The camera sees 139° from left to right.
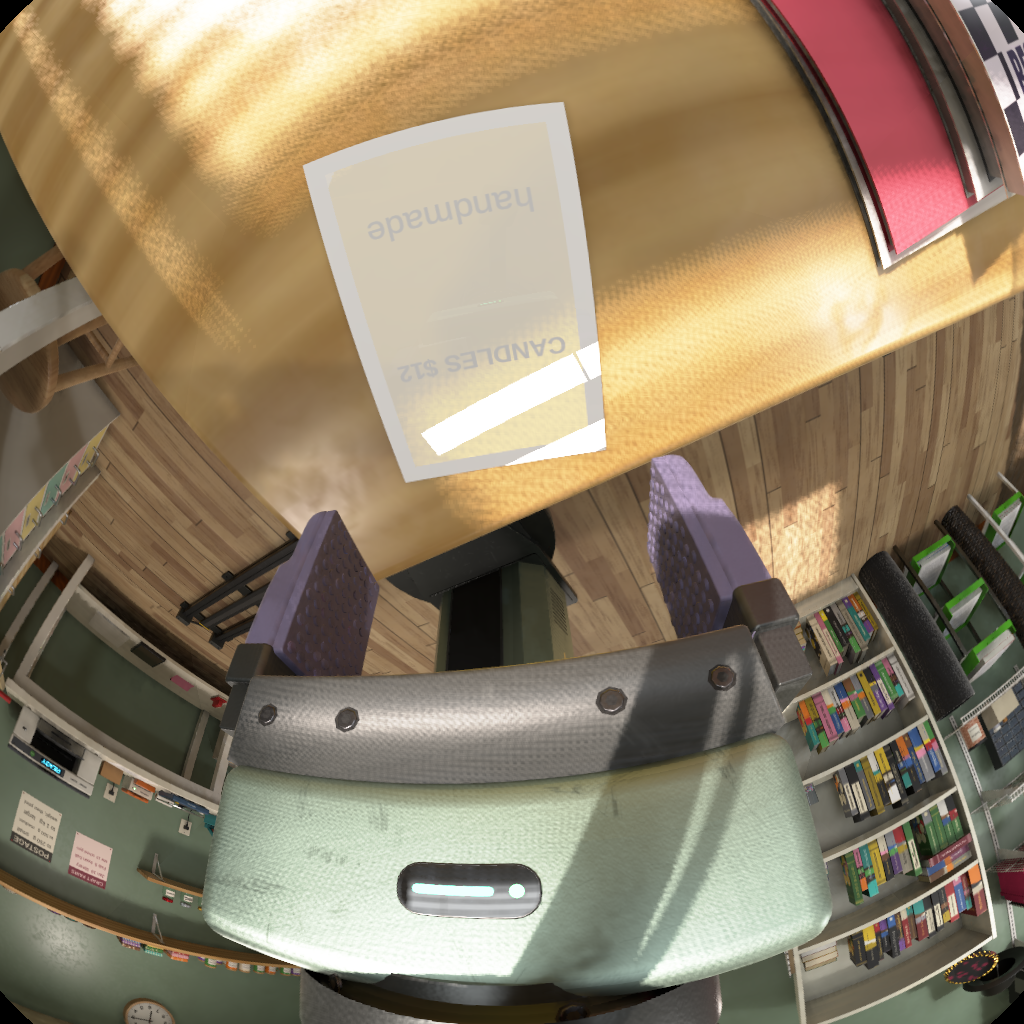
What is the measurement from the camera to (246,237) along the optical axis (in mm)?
112

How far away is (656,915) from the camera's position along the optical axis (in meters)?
0.032

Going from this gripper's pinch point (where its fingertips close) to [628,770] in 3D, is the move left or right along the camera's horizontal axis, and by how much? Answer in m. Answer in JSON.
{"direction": "right", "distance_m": 0.020}

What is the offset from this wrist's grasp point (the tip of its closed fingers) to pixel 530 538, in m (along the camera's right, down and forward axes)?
(0.044, 0.052, 0.784)

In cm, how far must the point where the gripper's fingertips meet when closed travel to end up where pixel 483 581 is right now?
84.0

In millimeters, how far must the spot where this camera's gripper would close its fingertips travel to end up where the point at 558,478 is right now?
67

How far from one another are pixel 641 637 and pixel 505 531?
1041 millimetres

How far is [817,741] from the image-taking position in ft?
3.772

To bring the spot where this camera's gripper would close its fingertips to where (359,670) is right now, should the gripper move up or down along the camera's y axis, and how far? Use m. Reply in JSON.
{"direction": "down", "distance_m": 0.042}

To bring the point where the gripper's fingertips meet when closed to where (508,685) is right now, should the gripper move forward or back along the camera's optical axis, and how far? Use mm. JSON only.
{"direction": "back", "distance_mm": 68}

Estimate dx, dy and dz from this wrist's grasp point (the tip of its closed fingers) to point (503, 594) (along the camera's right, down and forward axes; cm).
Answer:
(-1.4, 17.1, 76.2)

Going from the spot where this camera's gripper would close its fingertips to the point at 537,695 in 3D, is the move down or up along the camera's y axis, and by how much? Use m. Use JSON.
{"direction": "down", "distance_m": 0.022}

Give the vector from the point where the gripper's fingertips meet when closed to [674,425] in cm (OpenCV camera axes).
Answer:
(7.5, -4.4, 4.1)

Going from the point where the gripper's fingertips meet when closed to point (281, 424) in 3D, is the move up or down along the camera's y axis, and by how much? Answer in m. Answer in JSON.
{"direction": "up", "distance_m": 0.044}

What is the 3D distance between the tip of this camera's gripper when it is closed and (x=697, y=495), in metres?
0.061

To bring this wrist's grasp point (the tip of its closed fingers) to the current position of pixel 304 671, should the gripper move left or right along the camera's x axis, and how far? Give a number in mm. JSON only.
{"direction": "left", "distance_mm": 47}

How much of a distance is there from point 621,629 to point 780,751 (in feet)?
5.410

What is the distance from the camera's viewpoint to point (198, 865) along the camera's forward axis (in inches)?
51.56

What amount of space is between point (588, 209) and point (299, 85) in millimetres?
115

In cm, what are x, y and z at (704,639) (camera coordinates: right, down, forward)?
(3.1, 2.1, 6.2)
